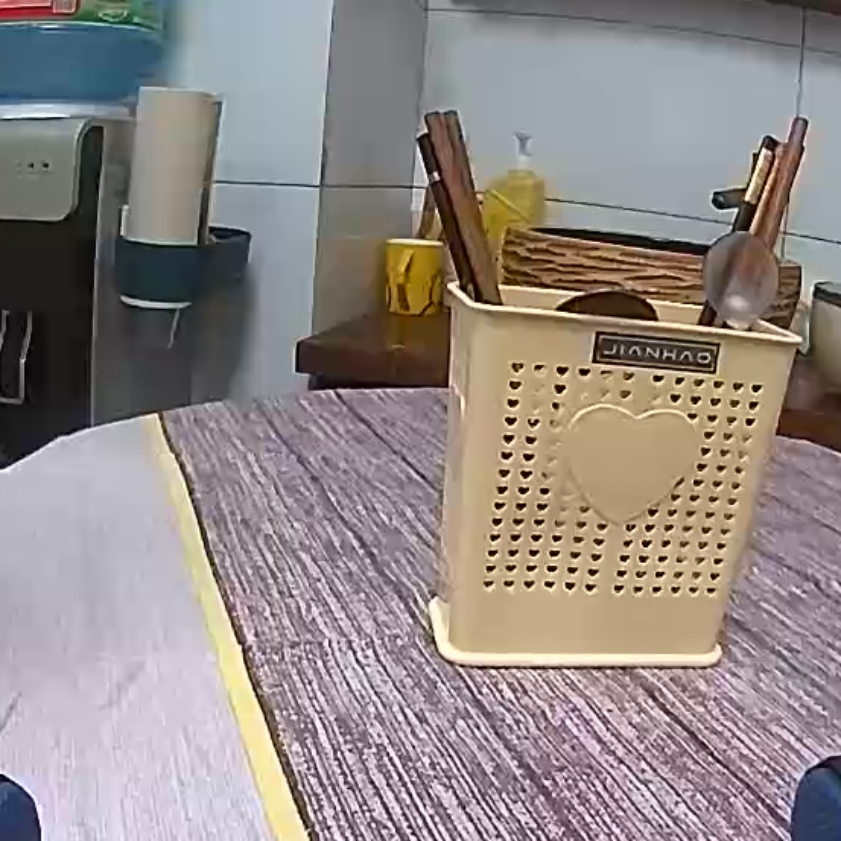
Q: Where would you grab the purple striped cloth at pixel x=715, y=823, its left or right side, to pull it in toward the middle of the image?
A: left
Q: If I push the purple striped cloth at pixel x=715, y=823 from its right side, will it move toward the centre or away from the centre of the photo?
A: toward the centre
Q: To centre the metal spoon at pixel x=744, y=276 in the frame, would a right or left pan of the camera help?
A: right
